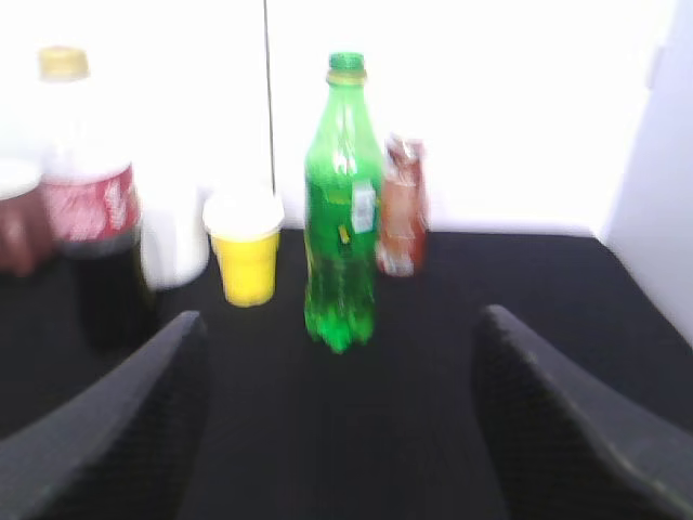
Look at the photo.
Q: For my depth test, please say which of the small brown carton at (401, 223) and the sprite at (341, 217) is the farther object.
A: The small brown carton.
Q: How far does point (239, 246) lie from the point of view of this shot?
A: ~43.8 cm.
Q: Is point (492, 254) more remote from the camera than point (602, 217)? True or false?
A: False.
Q: How far is point (289, 138) from me, looking through this camera?
A: ~59.6 cm.
Q: hey which is further back, point (63, 388) or point (208, 107)
A: Point (208, 107).
